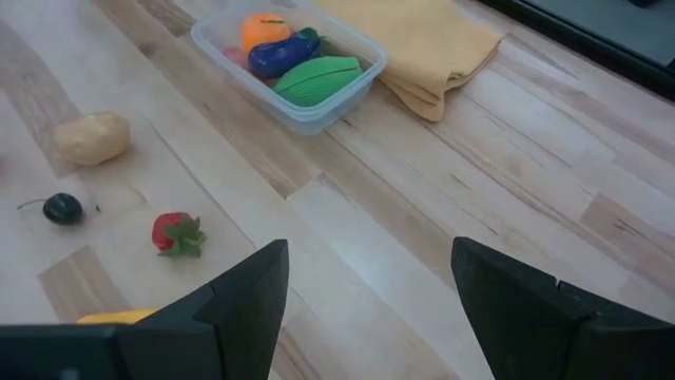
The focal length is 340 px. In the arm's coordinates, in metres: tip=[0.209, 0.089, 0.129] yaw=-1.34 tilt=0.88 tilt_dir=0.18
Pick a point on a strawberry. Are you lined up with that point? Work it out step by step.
Strawberry: pixel (179, 238)
Spot straight below the gripper: (338, 327)
Gap right in the image ≈ -0.118 m
Gap up in the image ≈ 0.057 m
Image right, in the arm's axes = (cos(yaw), sin(yaw)) = (cos(-1.34), sin(-1.34)) = (0.229, -0.973)
Image up, in the arm's axes = (-sin(yaw), cos(yaw)) = (0.973, 0.229)
Move = gap right × image right + gap up × image up = -0.118 × (0.229, -0.973) + 0.057 × (0.973, 0.229) = (0.028, 0.128) m
New position = tip + move = (0.209, 0.089) + (0.028, 0.128) = (0.237, 0.217) m
Length of the move = √(0.028² + 0.128²) = 0.131 m
Lined up (within 0.02 m)? 0.131 ≥ 0.02, so no
